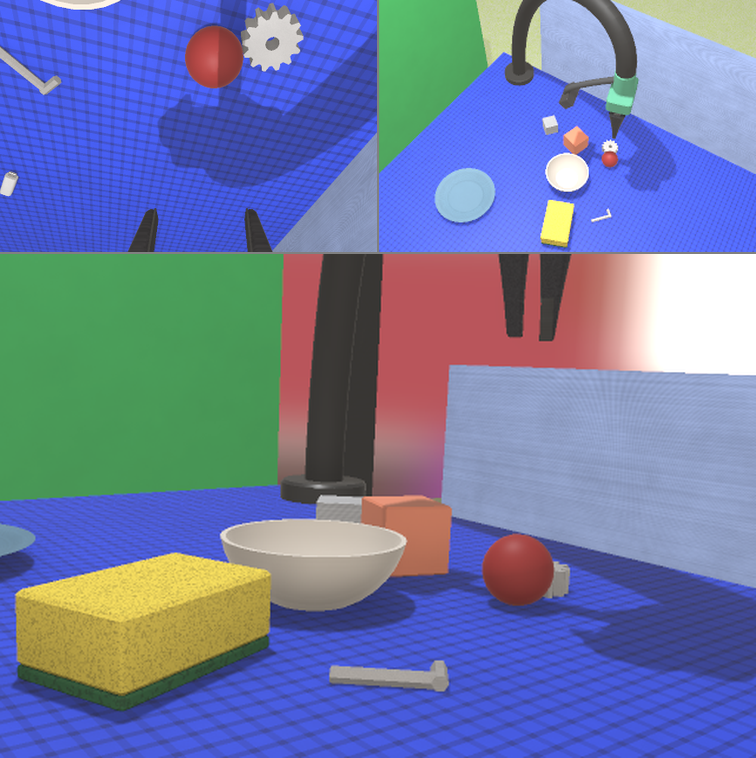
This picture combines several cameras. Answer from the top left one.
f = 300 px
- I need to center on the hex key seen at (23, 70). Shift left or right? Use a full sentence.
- Horizontally, the hex key seen at (23, 70) is offset from the gripper to the left.
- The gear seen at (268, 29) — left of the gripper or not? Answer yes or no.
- No.
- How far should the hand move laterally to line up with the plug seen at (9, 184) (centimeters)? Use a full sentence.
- The left/right displacement of the plug seen at (9, 184) relative to the tool tip is 23.0 cm to the left.
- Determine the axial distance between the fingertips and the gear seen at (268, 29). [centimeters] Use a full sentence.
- Along the gripper's pointing direction, the gear seen at (268, 29) lies ahead of the fingertips by 14.0 cm.
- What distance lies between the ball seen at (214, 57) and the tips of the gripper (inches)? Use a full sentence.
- From the end effector fingertips to the ball seen at (214, 57) it is 4.6 in.
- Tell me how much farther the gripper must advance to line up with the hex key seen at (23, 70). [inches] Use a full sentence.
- Along the gripper's pointing direction, the hex key seen at (23, 70) lies ahead of the fingertips by 6.0 in.
